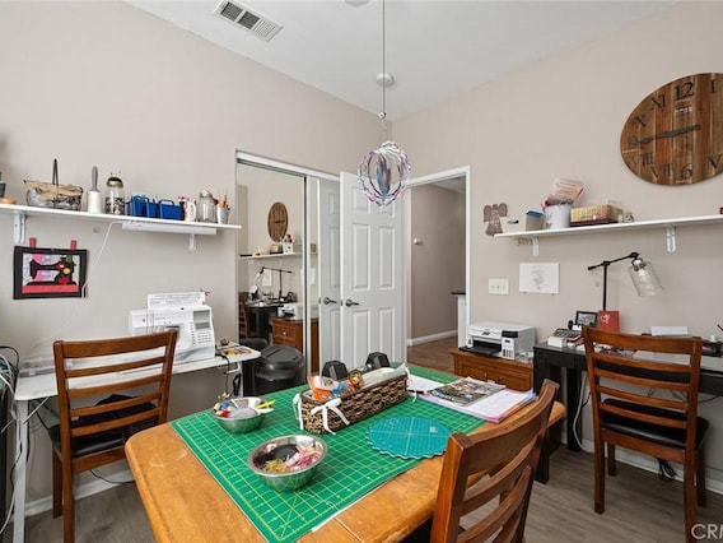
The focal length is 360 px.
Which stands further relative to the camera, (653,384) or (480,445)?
(653,384)

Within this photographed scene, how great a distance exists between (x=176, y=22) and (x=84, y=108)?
0.83 m

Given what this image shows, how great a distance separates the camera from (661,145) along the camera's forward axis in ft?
7.03

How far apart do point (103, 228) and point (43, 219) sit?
0.26 metres

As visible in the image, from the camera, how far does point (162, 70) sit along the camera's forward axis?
237cm

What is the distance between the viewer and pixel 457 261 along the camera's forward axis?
661cm

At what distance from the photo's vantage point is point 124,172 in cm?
223

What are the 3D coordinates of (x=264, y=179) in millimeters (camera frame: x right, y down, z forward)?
(-1353, -1295, 5158)

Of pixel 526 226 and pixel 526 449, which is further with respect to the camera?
pixel 526 226

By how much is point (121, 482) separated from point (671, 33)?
167 inches

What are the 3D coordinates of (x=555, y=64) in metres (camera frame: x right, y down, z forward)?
(1.43, -1.52, 2.60)

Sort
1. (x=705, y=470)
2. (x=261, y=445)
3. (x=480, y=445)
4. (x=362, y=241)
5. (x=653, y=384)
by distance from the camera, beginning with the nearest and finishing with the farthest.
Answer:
1. (x=480, y=445)
2. (x=261, y=445)
3. (x=653, y=384)
4. (x=705, y=470)
5. (x=362, y=241)

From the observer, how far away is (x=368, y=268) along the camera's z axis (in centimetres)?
334

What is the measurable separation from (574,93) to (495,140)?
24.5 inches

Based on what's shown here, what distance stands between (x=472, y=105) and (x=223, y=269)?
245cm

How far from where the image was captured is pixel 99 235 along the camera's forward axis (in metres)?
2.15

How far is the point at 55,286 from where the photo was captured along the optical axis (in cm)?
203

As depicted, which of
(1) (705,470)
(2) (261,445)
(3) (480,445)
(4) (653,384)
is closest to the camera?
(3) (480,445)

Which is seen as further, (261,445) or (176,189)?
(176,189)

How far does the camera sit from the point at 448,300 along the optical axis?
254 inches

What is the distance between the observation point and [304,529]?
70 cm

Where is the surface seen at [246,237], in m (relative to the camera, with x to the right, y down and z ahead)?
(-1.68, -0.50, 5.42)

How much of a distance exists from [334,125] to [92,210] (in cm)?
205
